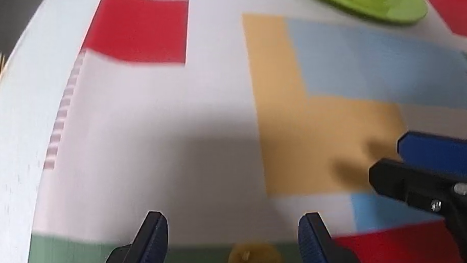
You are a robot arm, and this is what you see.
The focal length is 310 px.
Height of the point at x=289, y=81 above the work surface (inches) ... 0.0
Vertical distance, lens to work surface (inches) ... 6.7
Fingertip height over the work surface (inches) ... 1.7
